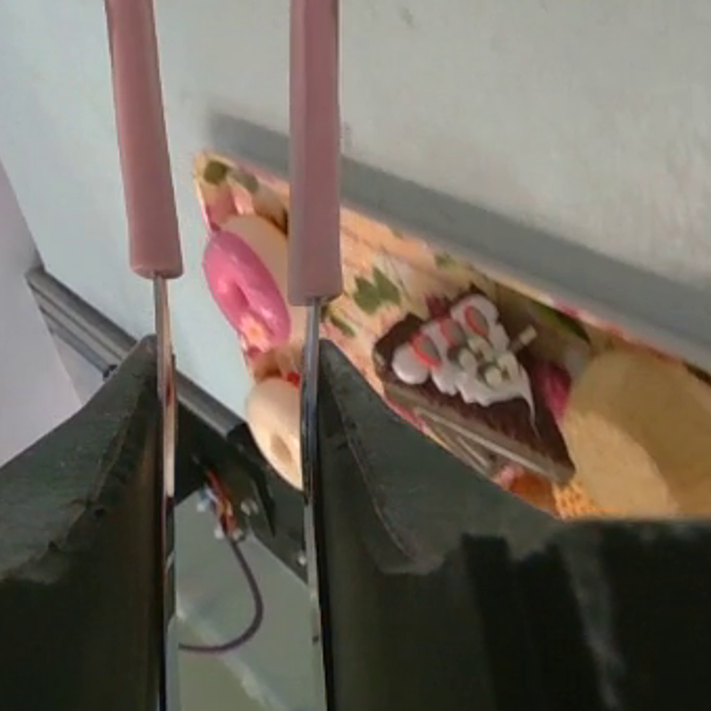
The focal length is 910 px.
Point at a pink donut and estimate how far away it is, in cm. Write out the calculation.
Pixel: (250, 250)
Endpoints: (237, 216), (261, 351)
Size in the image = √((261 - 237)² + (351 - 216)²) = 137 px
Physical size ≈ 6.5 cm
Distance from the camera = focal length · physical size / size in the image = 910 · 6.5 / 137 = 43.2 cm
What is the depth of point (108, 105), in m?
0.55
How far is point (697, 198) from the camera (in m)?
0.25
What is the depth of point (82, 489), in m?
0.08
